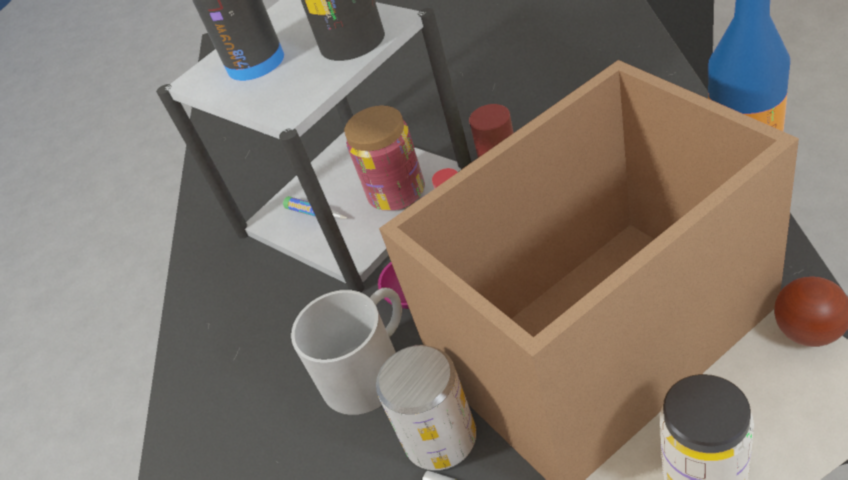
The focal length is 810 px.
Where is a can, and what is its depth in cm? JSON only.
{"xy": [427, 407], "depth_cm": 70.5}
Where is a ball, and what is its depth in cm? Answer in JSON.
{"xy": [812, 311], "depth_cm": 73.7}
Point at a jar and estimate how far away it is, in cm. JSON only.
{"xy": [706, 430], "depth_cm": 62.9}
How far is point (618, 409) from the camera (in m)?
0.709
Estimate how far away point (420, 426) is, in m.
0.720
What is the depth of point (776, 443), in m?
0.721
